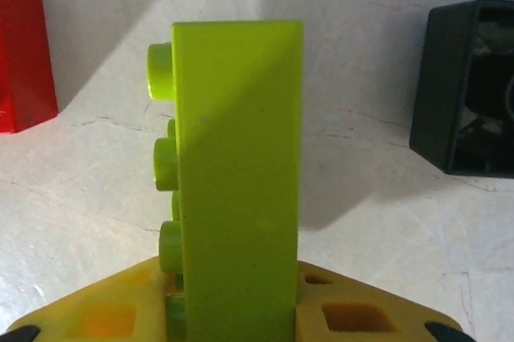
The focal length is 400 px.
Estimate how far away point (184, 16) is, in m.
0.094
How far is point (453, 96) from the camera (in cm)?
7.3
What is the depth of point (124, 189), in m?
0.106
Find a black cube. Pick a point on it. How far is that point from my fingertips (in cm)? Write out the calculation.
Where the fingertips would meet: at (230, 283), depth ≈ 9.3 cm
Black cube: at (483, 118), depth ≈ 7.3 cm
Forward = object depth − fingertip depth = 7.3 − 9.3 = -2.0 cm
Right of the fingertips ≈ 4.6 cm
Down from the fingertips ≈ -3.8 cm
Distance = √(forward² + right² + down²) = √((-2.0)² + 4.6² + (-3.8)²) = 6.3 cm
